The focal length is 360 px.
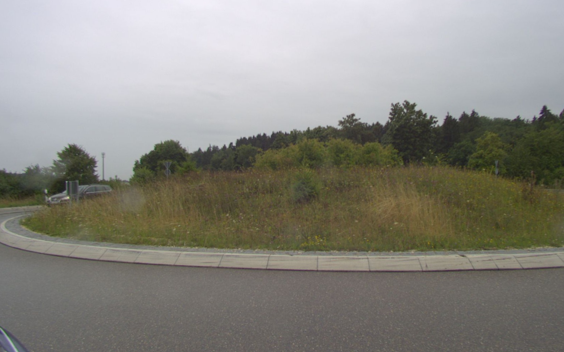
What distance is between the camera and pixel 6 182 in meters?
29.7

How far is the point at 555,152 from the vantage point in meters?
40.9

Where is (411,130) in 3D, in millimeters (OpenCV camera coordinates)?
(16040, -5424, 43212)

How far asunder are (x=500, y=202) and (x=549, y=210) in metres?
1.28

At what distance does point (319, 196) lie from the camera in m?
10.1

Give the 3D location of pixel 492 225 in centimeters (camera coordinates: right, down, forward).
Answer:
(500, 115, 827)

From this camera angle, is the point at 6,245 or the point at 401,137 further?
the point at 401,137

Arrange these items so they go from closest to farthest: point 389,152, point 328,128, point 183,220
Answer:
point 183,220, point 389,152, point 328,128

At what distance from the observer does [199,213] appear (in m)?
9.46

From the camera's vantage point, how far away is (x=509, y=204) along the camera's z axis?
9.80 meters

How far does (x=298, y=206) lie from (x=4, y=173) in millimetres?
37253

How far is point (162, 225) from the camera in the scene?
9.35 metres

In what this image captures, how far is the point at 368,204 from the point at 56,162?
34.4m

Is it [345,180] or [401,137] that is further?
[401,137]

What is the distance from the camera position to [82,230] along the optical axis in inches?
377

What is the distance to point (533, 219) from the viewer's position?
875cm

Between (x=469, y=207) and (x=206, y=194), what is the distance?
7792 mm

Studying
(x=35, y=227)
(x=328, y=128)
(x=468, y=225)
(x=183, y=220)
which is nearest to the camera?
(x=468, y=225)

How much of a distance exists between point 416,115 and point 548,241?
133 ft

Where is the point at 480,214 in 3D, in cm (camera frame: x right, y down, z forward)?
(494, 92, 866)

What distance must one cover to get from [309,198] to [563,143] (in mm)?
45113

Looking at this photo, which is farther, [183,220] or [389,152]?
[389,152]

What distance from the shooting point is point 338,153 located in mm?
15173
